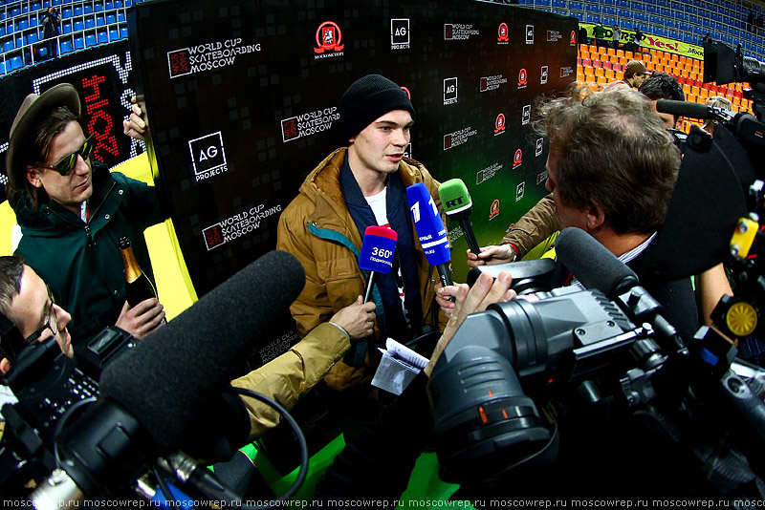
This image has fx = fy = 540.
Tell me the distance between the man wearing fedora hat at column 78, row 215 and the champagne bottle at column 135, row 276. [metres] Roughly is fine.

approximately 0.2 m

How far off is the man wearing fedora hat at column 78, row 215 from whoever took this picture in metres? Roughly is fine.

approximately 1.3 m

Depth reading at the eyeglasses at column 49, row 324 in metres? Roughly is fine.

approximately 1.0 m

